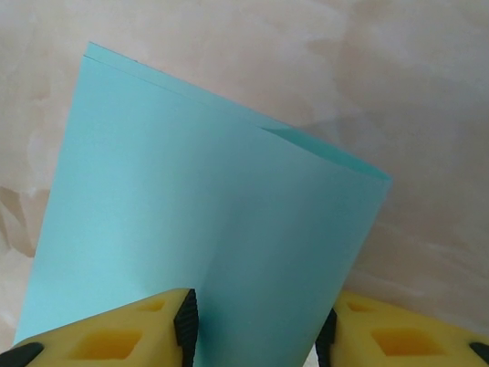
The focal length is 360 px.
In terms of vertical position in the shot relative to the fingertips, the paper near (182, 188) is further up.
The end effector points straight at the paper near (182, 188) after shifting 0.7 inches left and 1.1 inches up.
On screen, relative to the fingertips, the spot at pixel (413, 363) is lower.
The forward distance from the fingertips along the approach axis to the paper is 0.5 inches.
